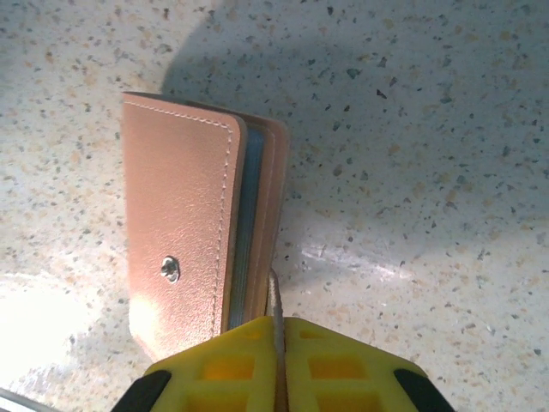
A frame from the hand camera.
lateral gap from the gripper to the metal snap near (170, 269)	Left 3.5 centimetres.
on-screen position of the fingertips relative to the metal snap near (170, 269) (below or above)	Below.
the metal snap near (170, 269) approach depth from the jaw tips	2.0 centimetres.
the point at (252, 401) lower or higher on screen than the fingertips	Lower.
